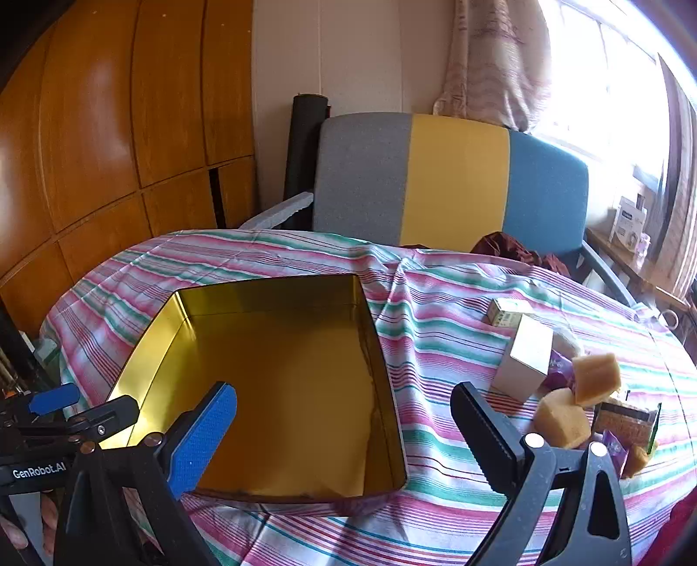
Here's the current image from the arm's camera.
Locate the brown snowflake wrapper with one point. I don't see any brown snowflake wrapper in this image.
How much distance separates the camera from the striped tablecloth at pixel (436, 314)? 36.6 cm from the camera.
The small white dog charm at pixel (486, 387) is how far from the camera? I can't tell, because I don't see any small white dog charm.
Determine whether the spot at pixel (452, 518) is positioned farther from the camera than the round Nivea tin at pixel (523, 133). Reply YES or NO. I don't see a round Nivea tin.
